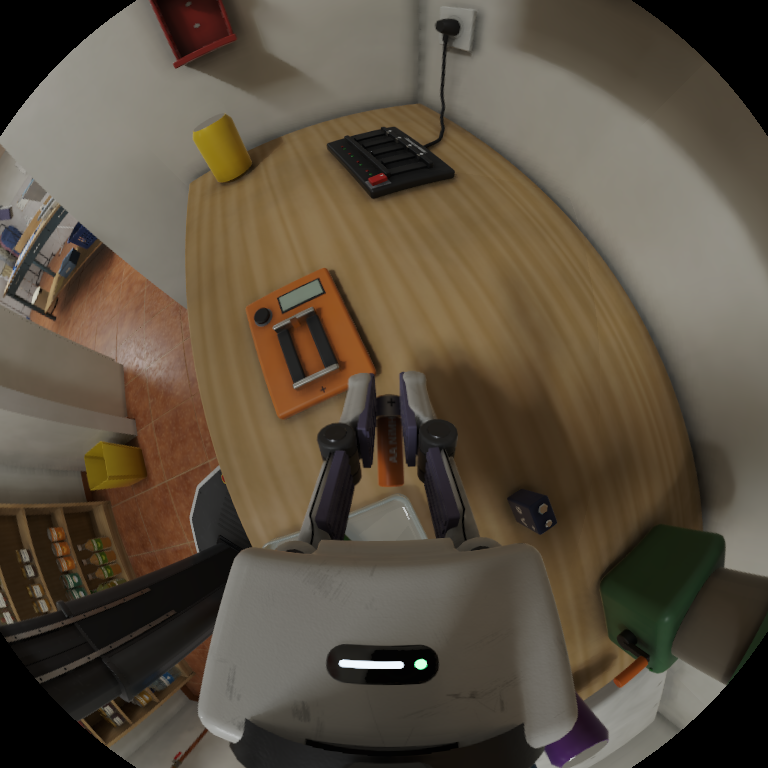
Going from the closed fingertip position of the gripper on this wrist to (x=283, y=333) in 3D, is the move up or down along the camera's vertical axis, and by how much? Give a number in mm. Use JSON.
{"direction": "up", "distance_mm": 55}

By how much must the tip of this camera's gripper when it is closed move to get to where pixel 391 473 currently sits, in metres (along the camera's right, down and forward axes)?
(0.002, 0.034, 0.000)

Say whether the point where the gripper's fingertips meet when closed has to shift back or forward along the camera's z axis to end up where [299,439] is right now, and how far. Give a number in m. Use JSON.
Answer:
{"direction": "forward", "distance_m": 0.082}

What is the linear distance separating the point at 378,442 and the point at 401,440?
0.012 meters

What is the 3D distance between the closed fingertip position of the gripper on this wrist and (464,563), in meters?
0.094

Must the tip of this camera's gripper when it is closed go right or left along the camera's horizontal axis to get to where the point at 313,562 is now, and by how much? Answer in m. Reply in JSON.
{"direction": "left", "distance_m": 0.017}

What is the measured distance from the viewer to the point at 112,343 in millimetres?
1288

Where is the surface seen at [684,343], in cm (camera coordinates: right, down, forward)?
(35.1, -4.7, 18.0)

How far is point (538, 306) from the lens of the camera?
237mm

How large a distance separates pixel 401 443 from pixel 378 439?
1.2 centimetres

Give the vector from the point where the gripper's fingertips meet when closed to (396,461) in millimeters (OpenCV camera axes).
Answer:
(4, 28, 1)

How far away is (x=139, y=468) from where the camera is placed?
102.4 cm

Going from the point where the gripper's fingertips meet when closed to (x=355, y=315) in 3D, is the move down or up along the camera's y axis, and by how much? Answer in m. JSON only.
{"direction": "up", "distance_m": 0.073}

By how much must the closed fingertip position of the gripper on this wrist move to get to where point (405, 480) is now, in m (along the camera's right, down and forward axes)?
(0.015, 0.064, 0.071)

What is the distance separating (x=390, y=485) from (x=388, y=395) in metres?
0.047

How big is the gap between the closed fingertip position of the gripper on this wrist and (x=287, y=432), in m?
0.122

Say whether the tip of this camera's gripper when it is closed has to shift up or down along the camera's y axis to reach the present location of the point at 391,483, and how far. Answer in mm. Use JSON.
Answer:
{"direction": "down", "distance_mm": 39}

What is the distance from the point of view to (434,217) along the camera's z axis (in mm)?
267

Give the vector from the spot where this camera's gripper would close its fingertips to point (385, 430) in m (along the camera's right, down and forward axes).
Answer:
(-0.001, 0.012, 0.006)

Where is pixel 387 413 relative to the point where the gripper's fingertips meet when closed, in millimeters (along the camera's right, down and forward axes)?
(0, 4, 8)
